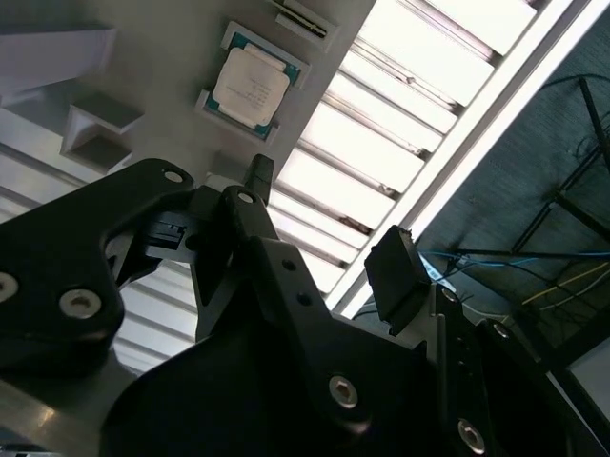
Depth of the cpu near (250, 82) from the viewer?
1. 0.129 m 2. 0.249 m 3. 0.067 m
2
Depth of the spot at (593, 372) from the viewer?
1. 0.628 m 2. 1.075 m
2
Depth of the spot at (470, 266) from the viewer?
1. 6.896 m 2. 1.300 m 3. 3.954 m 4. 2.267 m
2
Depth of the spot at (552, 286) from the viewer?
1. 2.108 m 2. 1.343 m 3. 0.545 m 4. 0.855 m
2
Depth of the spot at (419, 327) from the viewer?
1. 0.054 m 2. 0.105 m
2
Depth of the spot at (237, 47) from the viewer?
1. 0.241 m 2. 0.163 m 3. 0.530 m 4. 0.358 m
1
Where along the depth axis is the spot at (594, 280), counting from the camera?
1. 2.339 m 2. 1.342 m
2
